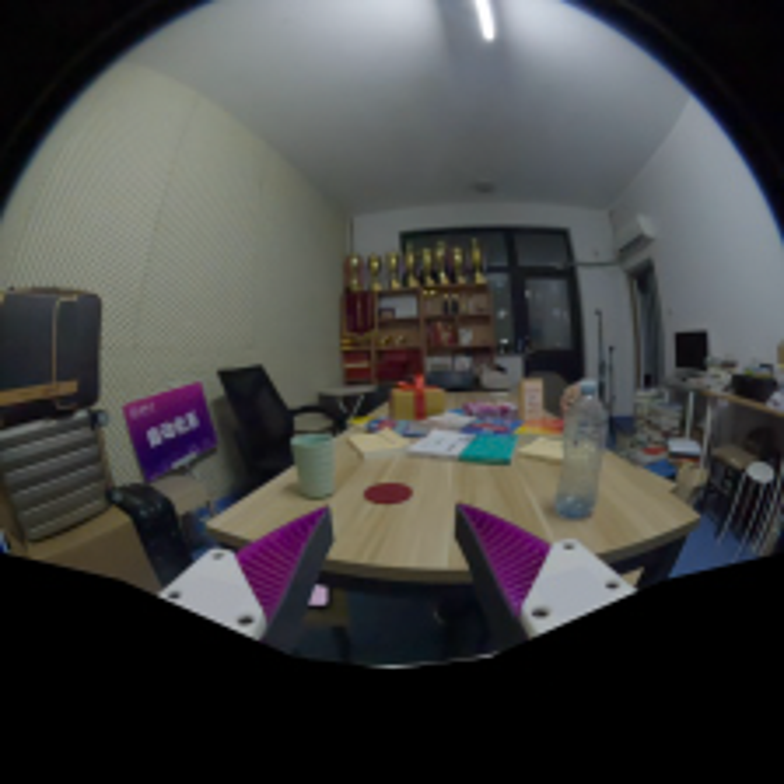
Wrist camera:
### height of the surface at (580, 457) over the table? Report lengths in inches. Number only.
4.0

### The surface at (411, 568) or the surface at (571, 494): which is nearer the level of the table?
surface at (411, 568)

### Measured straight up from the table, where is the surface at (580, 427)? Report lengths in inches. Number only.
5.8

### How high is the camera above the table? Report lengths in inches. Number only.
10.1

